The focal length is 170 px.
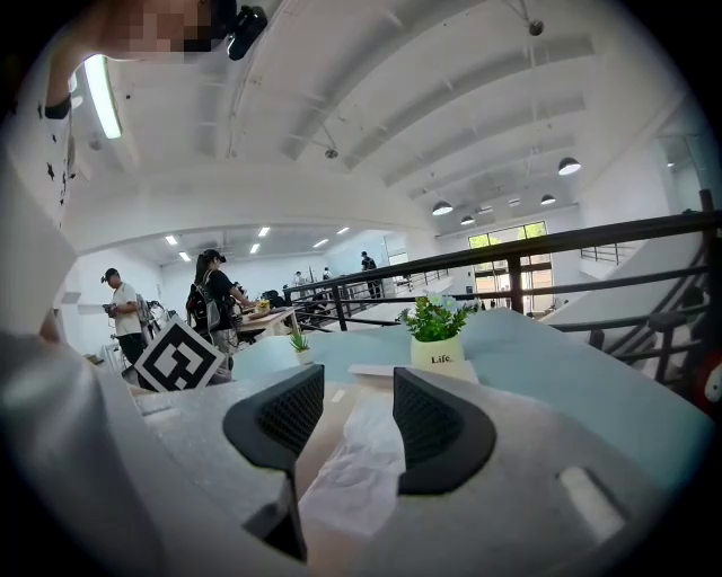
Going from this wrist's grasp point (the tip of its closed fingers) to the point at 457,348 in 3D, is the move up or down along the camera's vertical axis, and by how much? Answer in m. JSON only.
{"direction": "down", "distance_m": 0.084}

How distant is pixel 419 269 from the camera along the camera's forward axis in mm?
923

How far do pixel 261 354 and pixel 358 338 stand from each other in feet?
1.386

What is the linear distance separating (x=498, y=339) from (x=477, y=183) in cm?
709.2

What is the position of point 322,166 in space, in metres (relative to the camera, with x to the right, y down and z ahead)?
(-0.880, -2.928, 3.557)

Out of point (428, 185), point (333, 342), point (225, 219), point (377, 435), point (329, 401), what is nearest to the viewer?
point (377, 435)

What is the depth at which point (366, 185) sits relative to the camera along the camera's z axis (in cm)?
457.9

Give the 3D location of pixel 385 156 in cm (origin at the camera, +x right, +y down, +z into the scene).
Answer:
(68.7, -342.4, 376.7)

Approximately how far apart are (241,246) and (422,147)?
22.719ft

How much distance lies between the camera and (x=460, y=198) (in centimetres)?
579.1

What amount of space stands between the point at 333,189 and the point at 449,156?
3.328 m

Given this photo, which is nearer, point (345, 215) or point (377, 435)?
point (377, 435)

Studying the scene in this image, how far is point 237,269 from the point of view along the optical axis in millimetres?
5612

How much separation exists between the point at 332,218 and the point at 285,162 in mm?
1604

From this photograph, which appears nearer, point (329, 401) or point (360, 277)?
point (329, 401)

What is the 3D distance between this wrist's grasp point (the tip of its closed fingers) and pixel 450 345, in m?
0.320

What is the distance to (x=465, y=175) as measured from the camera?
433.5cm

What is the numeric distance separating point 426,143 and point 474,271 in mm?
6059

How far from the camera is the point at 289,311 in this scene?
2.124m

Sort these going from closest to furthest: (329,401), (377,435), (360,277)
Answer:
(377,435)
(329,401)
(360,277)

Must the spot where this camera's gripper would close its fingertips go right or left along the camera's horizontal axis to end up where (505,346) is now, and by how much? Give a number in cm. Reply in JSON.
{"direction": "right", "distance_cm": 39.3}

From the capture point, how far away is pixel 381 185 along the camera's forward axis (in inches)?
195.96

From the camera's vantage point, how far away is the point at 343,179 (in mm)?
4086

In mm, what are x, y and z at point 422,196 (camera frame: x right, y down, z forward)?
(2380, -3416, 5733)

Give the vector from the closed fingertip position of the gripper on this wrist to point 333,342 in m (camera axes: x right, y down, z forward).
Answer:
(-0.096, 0.167, 0.564)

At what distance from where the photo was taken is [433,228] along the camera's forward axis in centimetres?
669.5

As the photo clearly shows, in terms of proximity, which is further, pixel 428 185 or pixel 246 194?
pixel 428 185
